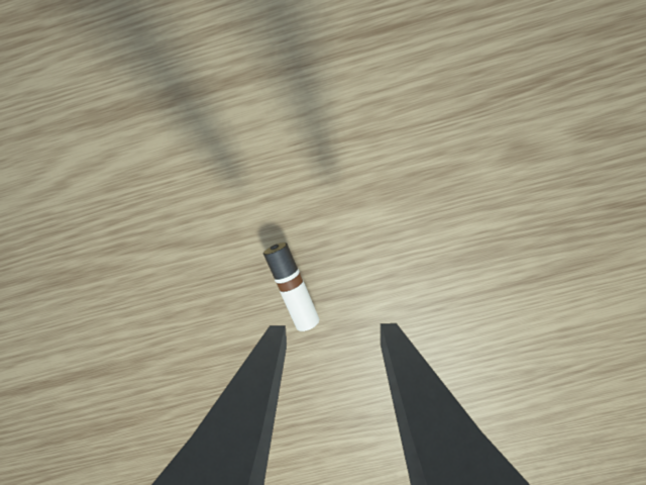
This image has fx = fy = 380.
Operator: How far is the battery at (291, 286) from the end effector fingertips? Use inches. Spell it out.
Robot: two inches
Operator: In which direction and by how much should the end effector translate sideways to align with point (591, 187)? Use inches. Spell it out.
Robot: right: five inches
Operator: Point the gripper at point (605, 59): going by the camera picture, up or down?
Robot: up
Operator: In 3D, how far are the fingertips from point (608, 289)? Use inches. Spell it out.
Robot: seven inches
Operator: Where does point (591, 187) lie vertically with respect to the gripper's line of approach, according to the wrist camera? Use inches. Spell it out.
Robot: up: two inches
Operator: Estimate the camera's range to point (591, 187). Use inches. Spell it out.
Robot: eight inches
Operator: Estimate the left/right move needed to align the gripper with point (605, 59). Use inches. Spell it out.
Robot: right: five inches
